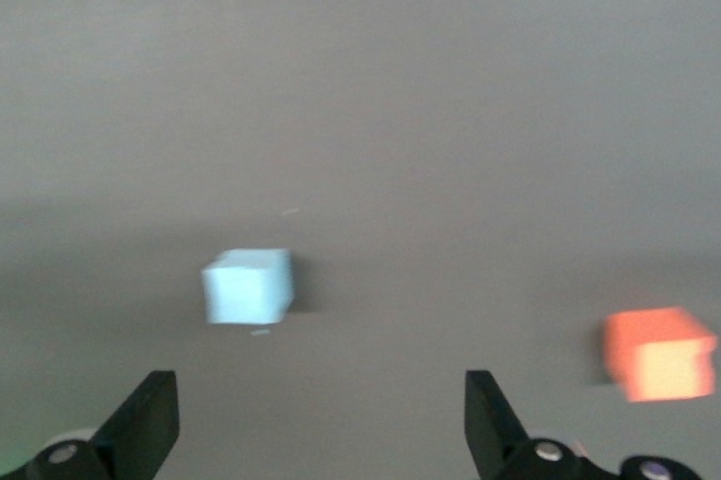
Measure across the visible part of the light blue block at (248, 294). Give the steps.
True span ≈ 8.2 cm
Opposite edges: (248, 248), (248, 324)
Span in the image = 324 − 248 = 76 px
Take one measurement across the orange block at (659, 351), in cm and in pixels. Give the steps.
True span ≈ 9.0 cm
Opposite edges: (657, 307), (663, 401)
Span in the image = √((663 − 657)² + (401 − 307)²) = 94 px
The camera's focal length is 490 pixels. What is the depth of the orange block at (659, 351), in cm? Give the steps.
Depth = focal length × true span / span in the image = 490 × 9.0 / 94 = 46.9 cm
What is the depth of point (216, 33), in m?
0.470
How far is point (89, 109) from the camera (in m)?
0.503
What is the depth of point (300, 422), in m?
0.587
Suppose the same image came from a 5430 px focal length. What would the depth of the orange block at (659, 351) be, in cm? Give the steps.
Depth = focal length × true span / span in the image = 5430 × 9.0 / 94 = 519.9 cm
